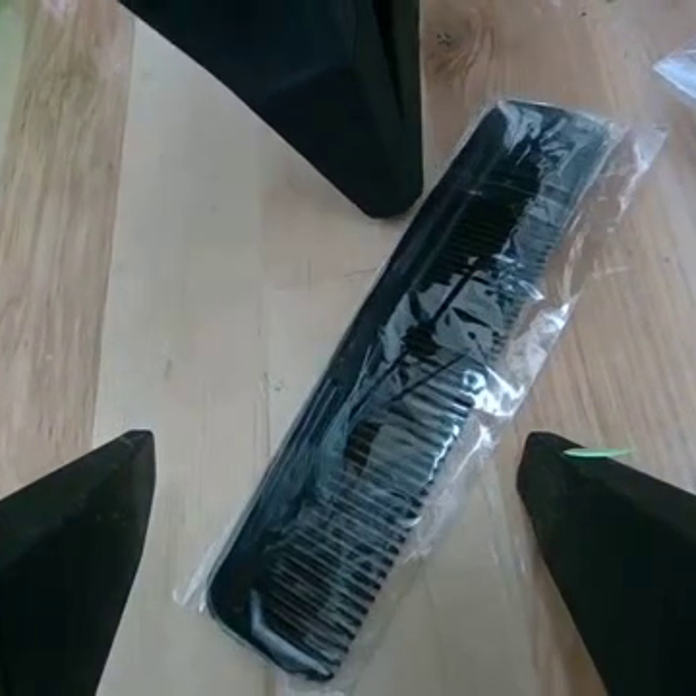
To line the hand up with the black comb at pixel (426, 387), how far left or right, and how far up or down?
Right 17 mm, up 6 mm
